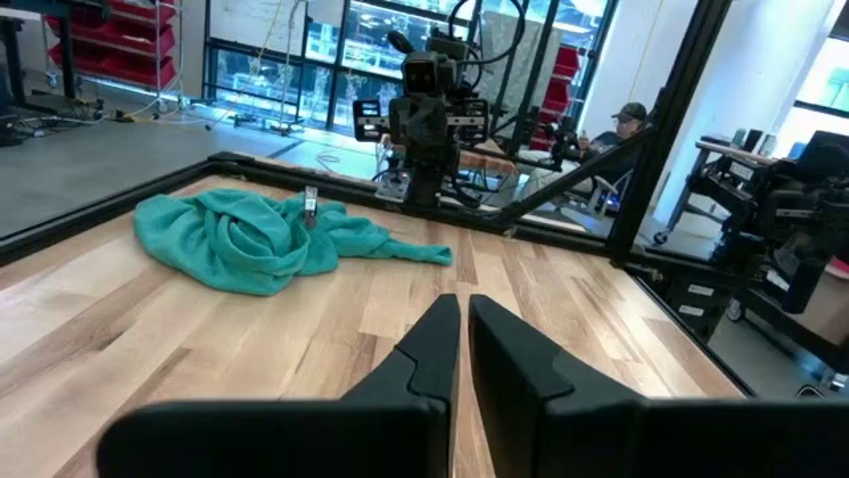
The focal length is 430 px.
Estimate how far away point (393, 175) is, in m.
0.818
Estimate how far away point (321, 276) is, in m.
0.498
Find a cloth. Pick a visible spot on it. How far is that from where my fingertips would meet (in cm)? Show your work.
Where the fingertips would meet: pixel (467, 318), depth ≈ 11.0 cm
Cloth: pixel (228, 234), depth ≈ 45.4 cm
Ahead = object depth - fingertip depth = 45.4 - 11.0 = 34.4 cm
Right of the fingertips ≈ -22.2 cm
Down from the fingertips ≈ -2.8 cm
Distance = √(ahead² + right² + down²) = √(34.4² + (-22.2)² + (-2.8)²) = 41.0 cm
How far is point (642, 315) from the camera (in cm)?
60.1
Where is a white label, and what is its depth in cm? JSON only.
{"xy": [697, 290], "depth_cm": 84.4}
